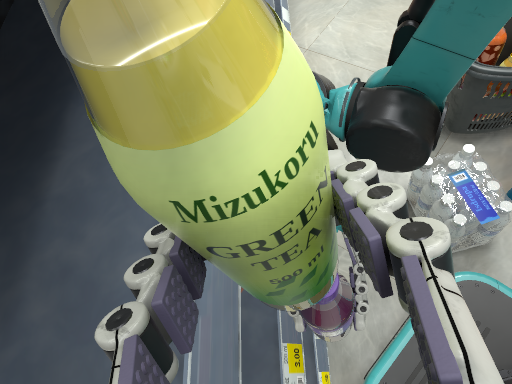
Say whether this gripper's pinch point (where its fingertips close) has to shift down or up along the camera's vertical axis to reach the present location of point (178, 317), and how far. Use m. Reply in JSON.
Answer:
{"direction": "down", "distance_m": 0.029}

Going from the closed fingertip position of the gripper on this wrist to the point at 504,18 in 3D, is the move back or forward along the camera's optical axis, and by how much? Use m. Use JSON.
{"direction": "forward", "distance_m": 0.092}

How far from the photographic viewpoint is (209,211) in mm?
78

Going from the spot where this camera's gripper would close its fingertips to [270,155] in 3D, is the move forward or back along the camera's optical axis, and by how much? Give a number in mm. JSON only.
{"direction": "back", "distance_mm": 76}

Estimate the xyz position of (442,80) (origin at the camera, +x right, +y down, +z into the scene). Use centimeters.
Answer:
(16.4, -9.8, 30.7)

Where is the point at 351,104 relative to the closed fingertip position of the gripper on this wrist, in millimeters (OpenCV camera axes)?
(91, -96, 197)

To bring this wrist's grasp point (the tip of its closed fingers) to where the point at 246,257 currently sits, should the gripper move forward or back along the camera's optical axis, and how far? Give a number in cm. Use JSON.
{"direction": "back", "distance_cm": 4.4}

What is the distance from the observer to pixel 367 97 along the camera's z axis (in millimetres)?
337

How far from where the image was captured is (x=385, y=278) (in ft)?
0.32

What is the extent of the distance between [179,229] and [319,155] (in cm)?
4.1

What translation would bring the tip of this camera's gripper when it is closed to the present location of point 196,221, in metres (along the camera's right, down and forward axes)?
(-0.017, -0.002, -0.067)

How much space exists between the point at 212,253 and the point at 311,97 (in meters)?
0.05

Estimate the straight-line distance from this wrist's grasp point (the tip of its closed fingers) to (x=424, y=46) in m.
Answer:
0.23

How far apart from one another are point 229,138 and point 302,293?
0.12m

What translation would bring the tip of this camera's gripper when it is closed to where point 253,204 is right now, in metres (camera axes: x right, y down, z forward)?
(-0.004, -0.006, -0.070)

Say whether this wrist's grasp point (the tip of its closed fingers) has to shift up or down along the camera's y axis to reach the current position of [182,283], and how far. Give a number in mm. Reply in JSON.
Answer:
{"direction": "down", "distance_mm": 21}

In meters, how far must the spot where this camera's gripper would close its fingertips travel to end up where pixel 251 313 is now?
0.52

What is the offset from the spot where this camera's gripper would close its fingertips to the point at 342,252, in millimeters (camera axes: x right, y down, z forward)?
(294, 199, 1053)

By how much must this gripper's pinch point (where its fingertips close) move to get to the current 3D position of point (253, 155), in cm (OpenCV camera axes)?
(-0.4, -1.7, -7.8)

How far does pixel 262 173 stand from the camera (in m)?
0.07
